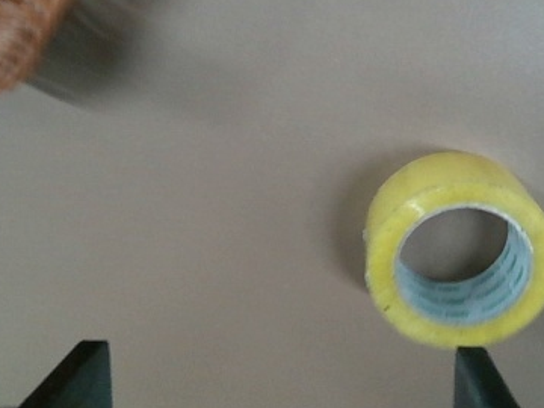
Poking the roll so it moves away from the image's vertical centre line: right or left side?
=> left
If someone looks at a mirrored copy of this photo, which side, left or right, should they search for the roll?
=> left
